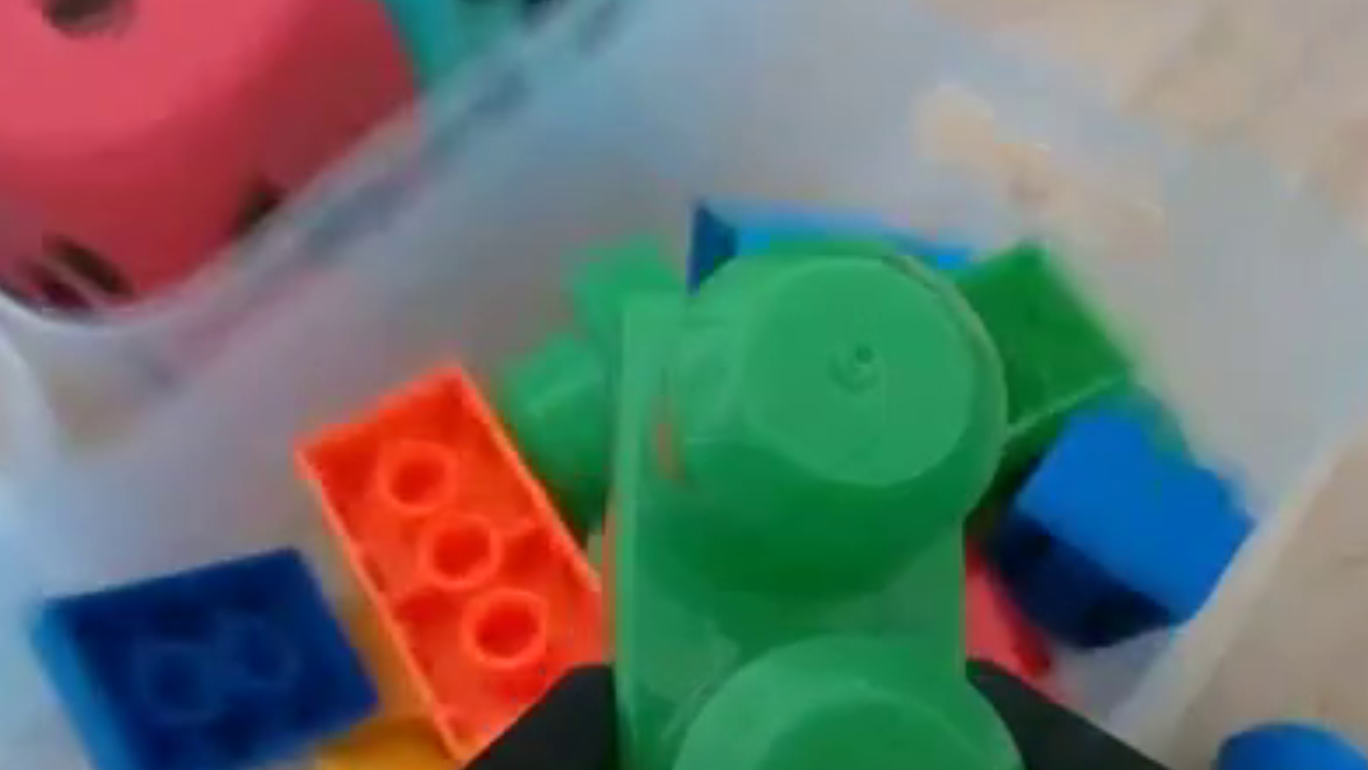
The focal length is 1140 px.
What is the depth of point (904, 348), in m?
0.082
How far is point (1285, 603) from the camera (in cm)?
24.3
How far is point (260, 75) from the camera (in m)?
0.201
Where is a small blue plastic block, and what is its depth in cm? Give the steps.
Pixel: (204, 666)
Edges: (75, 726), (322, 602)
Apparent size = sqrt((322 - 75)^2 + (726 - 602)^2) = 276 px
Real size ≈ 4.0 cm
Depth = focal length * real size / apparent size = 1140 * 4.0 / 276 = 16.5 cm
